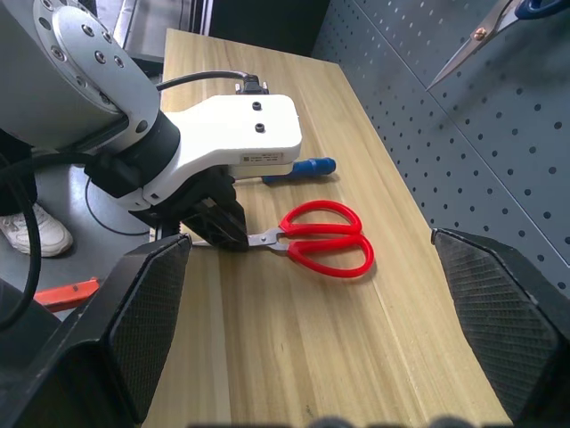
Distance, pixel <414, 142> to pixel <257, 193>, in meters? 0.20 m
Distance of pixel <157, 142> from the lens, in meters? 0.18 m
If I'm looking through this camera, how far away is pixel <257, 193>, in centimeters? 35 cm
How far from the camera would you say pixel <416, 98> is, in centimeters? 41 cm
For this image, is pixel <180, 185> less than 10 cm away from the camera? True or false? false
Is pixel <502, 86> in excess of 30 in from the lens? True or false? false
